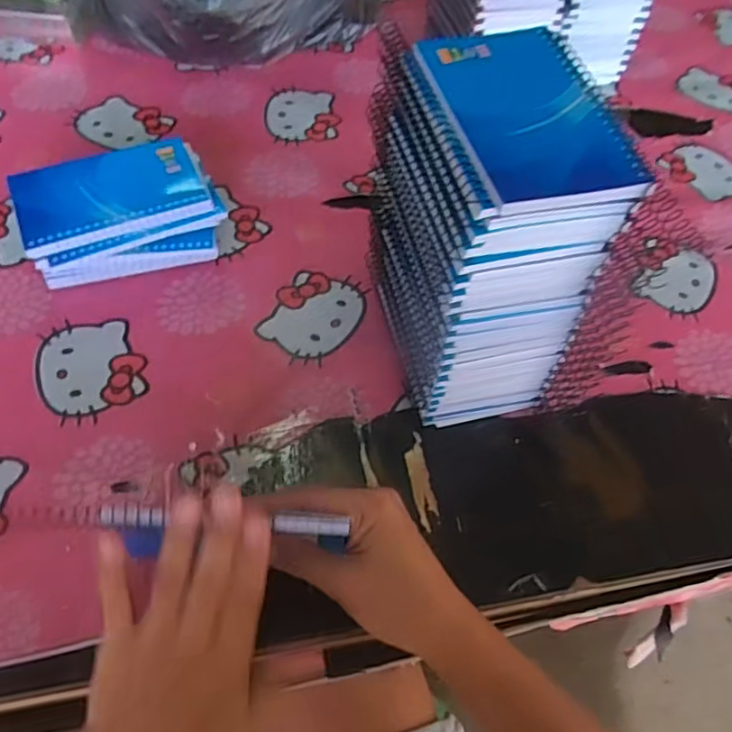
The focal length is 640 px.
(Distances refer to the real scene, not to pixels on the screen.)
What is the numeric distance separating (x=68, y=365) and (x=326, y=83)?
0.404 meters

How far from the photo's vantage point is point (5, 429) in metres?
0.439

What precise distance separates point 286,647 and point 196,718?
55 mm

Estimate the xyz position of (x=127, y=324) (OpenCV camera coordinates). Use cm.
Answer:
(-18.5, -3.2, 49.4)

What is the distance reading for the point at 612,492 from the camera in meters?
0.440

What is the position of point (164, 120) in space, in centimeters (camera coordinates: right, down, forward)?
(-19.9, -24.2, 62.6)

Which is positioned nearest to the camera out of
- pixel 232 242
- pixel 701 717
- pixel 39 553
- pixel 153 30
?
pixel 39 553

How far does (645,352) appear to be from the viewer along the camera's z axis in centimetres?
51.3

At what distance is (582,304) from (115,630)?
0.312 metres

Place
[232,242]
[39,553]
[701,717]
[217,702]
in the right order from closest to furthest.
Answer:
[217,702], [39,553], [232,242], [701,717]

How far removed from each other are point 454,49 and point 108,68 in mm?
468

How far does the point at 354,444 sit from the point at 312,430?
0.032m

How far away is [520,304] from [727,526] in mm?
233

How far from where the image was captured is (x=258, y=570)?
1.077 ft

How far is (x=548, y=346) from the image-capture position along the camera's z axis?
0.409 m

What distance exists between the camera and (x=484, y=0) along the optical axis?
58.4 centimetres

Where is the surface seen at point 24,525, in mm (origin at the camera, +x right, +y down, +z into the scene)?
(-217, 101, 404)

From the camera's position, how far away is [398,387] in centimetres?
47.7

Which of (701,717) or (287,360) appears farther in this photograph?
(701,717)

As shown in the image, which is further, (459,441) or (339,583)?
(459,441)

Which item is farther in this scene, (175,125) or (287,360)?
(175,125)

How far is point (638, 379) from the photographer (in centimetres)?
50.0

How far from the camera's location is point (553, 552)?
16.45 inches
